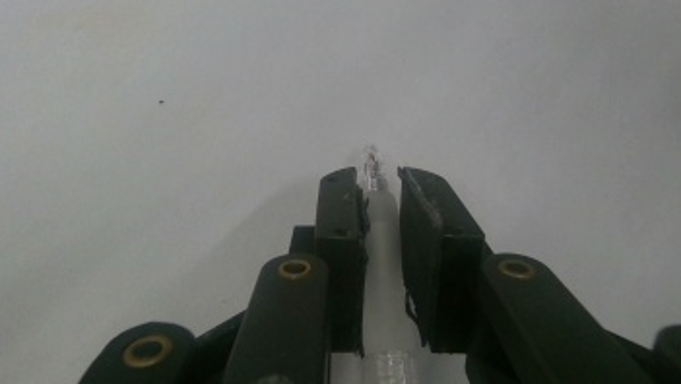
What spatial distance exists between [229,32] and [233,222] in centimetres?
7.1

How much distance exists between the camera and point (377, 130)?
130 millimetres

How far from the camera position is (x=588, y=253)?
0.12 m

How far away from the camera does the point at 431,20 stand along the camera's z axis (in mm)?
154

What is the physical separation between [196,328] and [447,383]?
2.33 inches

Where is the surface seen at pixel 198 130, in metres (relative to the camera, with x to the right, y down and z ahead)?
(-0.042, -0.018, 0.126)

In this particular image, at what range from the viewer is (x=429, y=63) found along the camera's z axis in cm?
14.5

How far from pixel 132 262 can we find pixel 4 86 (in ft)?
0.25

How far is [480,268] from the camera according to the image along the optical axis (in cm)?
7.4

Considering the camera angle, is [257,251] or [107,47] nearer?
[257,251]

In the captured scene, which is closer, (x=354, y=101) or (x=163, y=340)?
(x=163, y=340)

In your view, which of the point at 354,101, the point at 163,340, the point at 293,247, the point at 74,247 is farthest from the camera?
the point at 354,101

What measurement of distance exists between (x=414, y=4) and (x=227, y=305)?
0.409 feet

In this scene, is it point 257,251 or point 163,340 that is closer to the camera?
point 163,340

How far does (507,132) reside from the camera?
0.438ft

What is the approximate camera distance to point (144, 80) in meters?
0.13

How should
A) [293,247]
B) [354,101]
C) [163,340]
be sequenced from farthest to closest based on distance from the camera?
[354,101]
[293,247]
[163,340]

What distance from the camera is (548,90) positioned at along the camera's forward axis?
0.14 meters

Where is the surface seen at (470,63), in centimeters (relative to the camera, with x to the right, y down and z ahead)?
(4.5, -4.4, 14.6)

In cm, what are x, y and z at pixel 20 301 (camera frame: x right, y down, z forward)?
(-7.8, 2.7, 10.0)

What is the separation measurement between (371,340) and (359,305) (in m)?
0.01

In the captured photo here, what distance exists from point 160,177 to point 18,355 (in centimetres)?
5.3

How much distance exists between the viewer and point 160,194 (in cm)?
11.5
